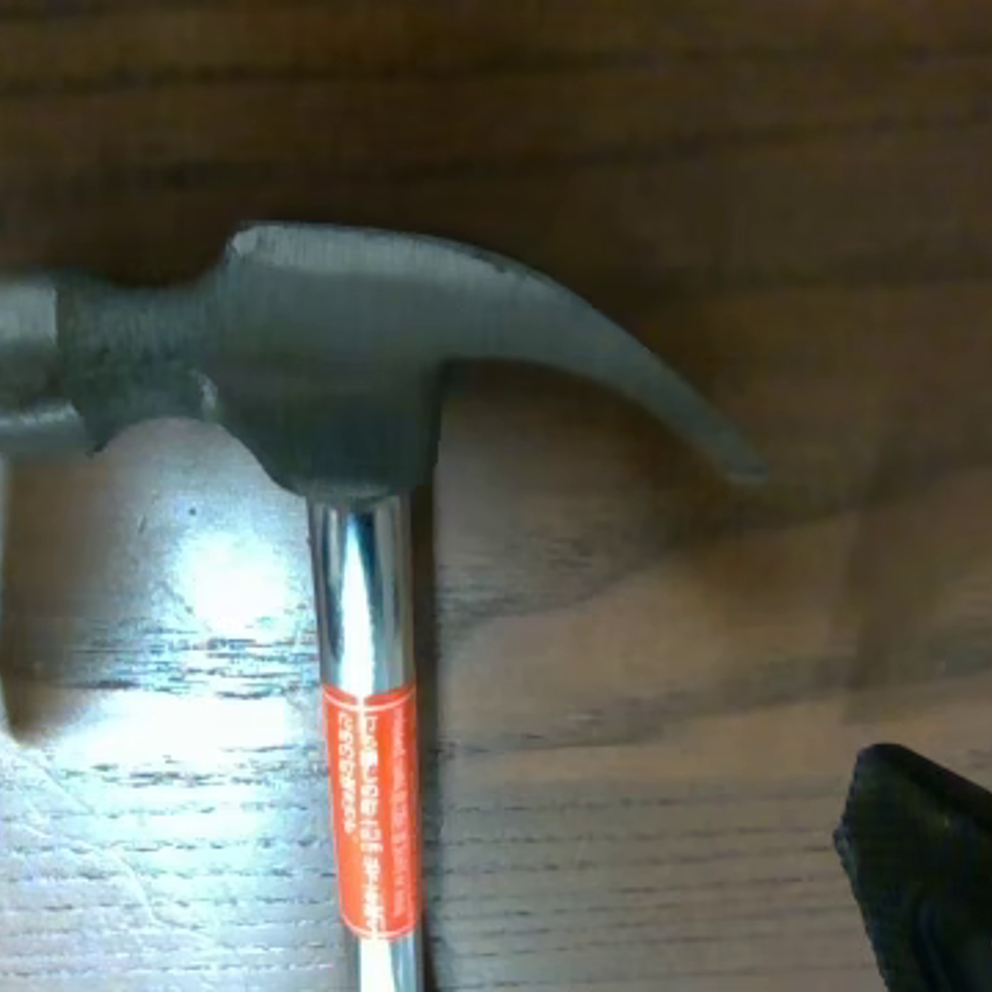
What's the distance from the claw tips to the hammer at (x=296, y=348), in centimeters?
The fingertips are 5.3 cm from the hammer at (x=296, y=348).
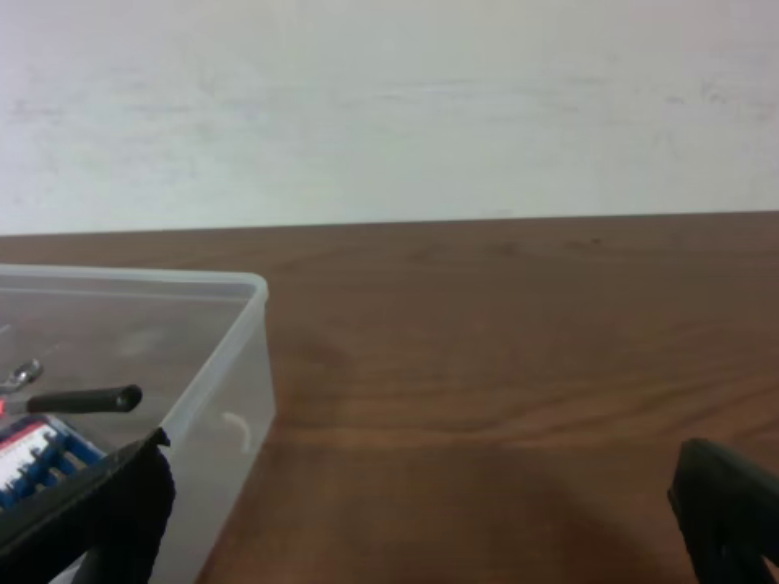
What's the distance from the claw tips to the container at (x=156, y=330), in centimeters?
The fingertips are 28.8 cm from the container at (x=156, y=330).
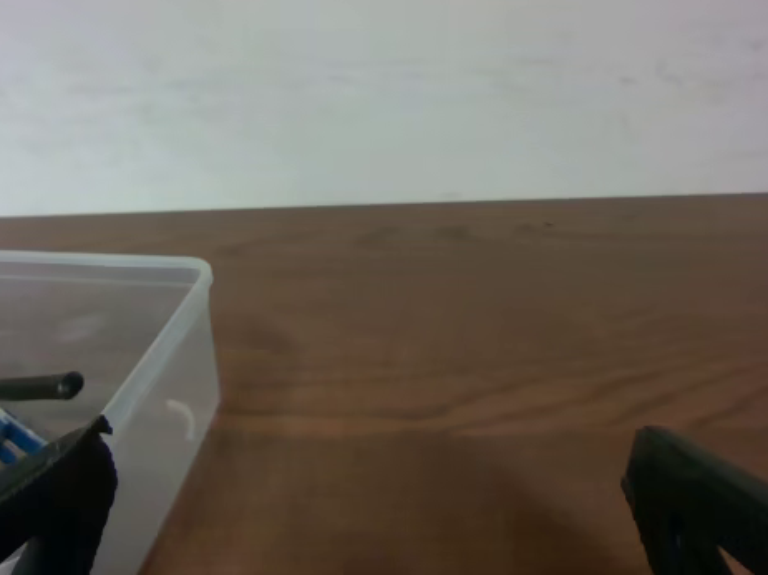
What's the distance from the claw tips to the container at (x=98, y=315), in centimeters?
The fingertips are 28.8 cm from the container at (x=98, y=315).
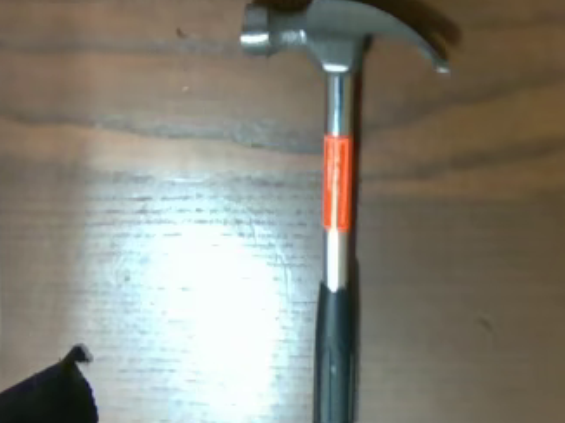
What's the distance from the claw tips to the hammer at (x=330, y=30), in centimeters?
The fingertips are 11.9 cm from the hammer at (x=330, y=30).
